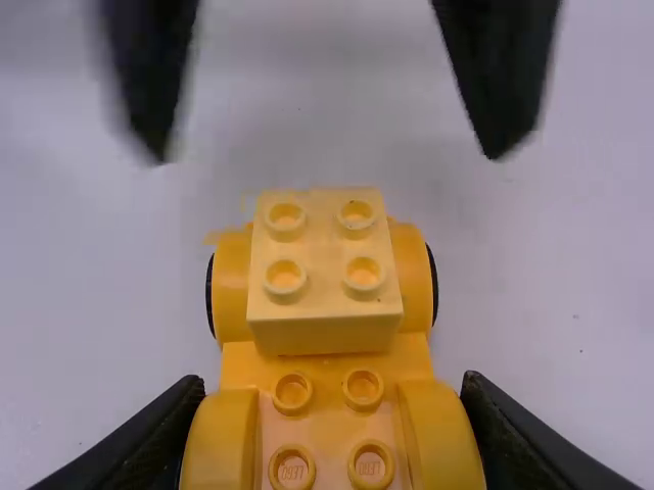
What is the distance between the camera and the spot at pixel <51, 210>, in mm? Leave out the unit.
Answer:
162
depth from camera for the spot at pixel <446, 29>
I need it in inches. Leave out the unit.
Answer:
3.7
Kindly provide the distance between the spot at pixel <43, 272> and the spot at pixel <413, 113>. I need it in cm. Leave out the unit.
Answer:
17.3
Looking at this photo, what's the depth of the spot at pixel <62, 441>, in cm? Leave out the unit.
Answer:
10.7
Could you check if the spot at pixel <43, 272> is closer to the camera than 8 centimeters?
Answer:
No.
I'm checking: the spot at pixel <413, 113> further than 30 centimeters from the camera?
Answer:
No.
